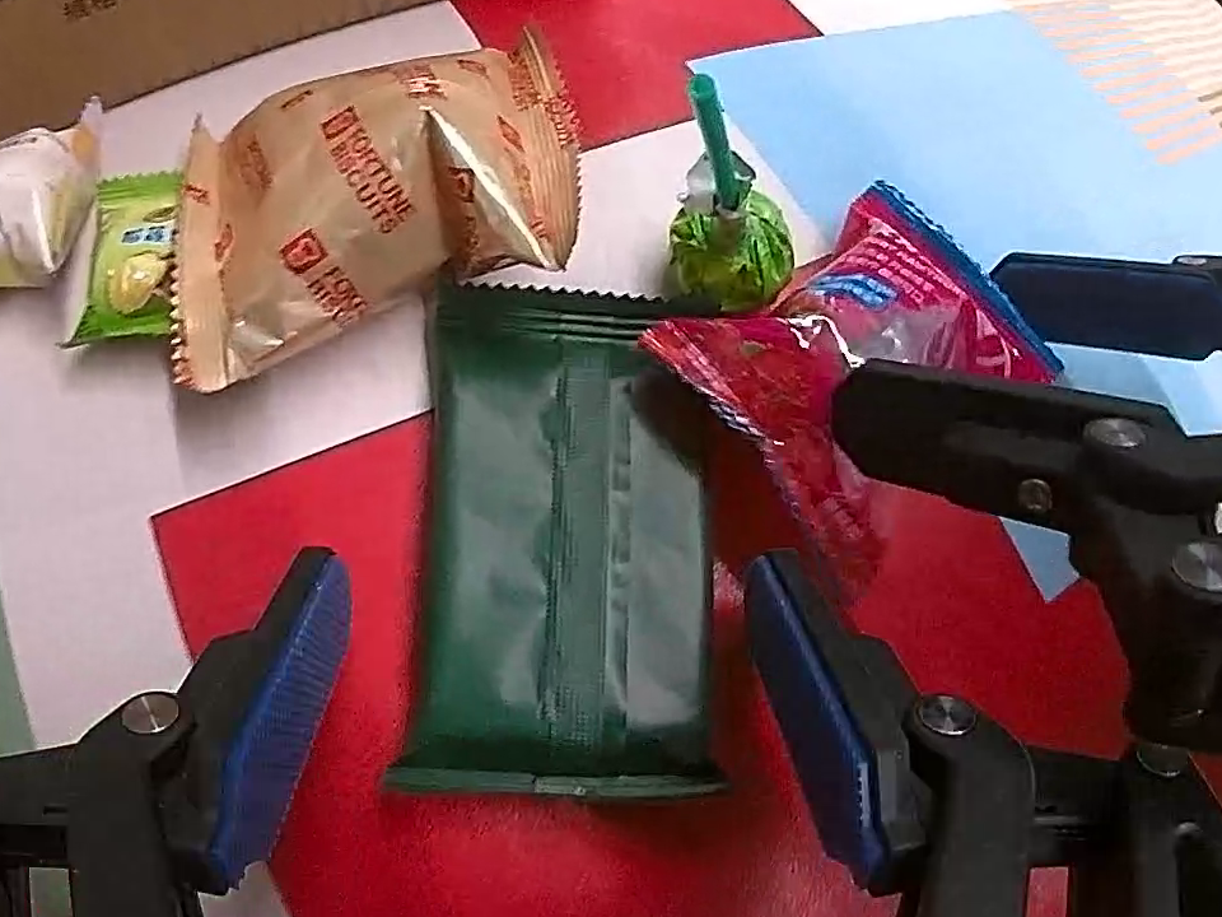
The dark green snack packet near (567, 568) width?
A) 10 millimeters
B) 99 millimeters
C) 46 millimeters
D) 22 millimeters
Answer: C)
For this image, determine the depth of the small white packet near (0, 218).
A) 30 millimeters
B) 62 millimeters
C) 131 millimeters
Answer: C)
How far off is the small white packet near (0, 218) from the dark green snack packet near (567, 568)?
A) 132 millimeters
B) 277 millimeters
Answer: A)
